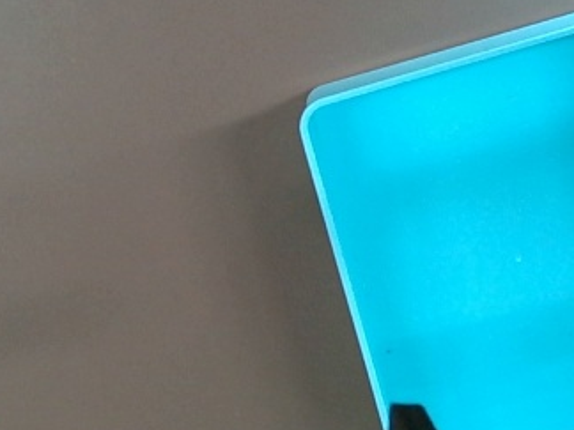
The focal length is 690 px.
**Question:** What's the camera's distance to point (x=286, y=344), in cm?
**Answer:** 49.8

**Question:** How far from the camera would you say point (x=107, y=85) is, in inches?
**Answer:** 17.1

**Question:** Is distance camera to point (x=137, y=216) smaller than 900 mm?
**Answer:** Yes.

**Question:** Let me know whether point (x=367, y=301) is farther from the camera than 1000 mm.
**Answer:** No.

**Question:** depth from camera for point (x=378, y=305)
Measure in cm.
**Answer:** 49.2

